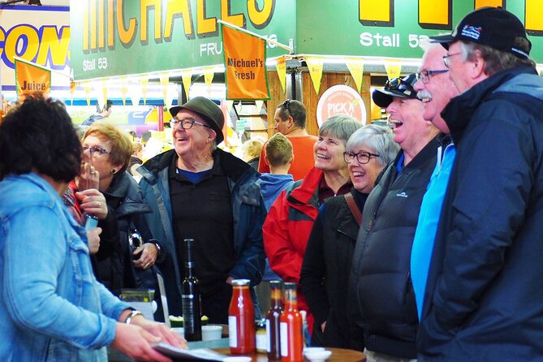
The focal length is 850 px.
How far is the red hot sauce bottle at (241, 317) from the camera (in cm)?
337.5
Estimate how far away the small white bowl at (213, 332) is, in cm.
371.7
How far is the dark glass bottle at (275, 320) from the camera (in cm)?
326.8
